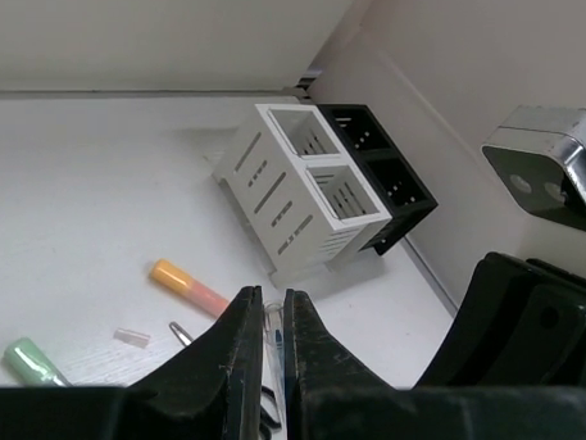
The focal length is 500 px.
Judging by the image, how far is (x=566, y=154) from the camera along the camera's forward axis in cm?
16.1

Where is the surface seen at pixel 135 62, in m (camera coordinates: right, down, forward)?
(-0.213, -0.213, 0.688)

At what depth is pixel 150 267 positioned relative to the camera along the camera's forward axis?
550 millimetres

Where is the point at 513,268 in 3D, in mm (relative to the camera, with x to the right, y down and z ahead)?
(82, 18, 186)

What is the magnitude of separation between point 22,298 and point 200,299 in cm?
17.3

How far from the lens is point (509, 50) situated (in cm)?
73.4

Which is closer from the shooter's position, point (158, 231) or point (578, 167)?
point (578, 167)

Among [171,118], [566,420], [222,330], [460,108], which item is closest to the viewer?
[566,420]

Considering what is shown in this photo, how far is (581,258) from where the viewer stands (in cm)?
18.1

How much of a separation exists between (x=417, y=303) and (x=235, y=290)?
302 mm

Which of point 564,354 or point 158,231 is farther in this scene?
point 158,231

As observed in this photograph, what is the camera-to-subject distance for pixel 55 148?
1.913ft

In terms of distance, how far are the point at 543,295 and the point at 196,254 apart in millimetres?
469

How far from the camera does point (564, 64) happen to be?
0.685 m

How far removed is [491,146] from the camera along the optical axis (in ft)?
0.612

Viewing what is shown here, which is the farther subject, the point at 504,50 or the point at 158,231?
the point at 504,50

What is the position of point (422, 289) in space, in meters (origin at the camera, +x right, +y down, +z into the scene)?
(0.201, 0.108, 0.775)

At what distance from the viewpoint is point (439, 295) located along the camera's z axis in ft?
2.583

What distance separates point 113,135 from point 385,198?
1.157 feet

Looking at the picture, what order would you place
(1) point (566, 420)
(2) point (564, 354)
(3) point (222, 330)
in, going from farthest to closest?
(2) point (564, 354), (3) point (222, 330), (1) point (566, 420)

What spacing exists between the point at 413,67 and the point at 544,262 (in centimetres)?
72.4

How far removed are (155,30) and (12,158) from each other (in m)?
0.247

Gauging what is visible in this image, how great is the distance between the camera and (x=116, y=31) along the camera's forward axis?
62.9 cm
